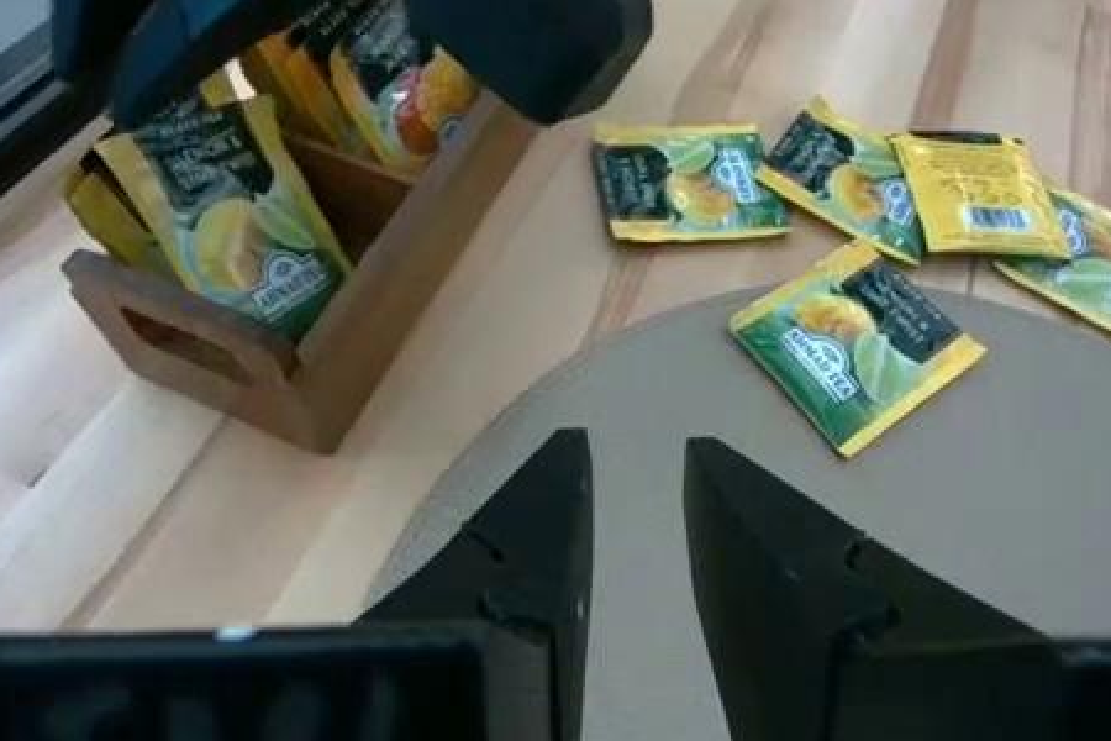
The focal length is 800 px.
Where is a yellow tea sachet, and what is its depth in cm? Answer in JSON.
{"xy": [855, 344], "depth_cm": 29.6}
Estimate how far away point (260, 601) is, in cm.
23.7
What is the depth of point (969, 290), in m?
0.324
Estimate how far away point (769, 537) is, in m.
0.076
